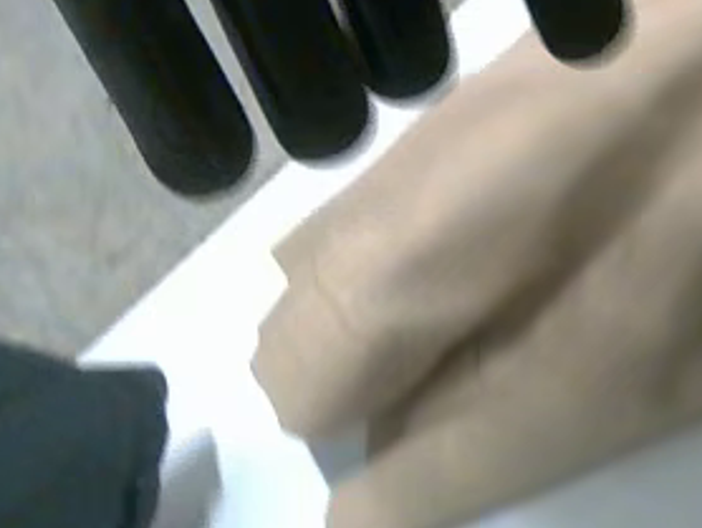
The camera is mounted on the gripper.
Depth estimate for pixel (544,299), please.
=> 24.2 cm
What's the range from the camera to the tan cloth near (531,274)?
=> 24.1 cm
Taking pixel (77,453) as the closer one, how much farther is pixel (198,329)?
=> 21.1 cm
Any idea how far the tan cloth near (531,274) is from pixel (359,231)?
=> 5.0 cm
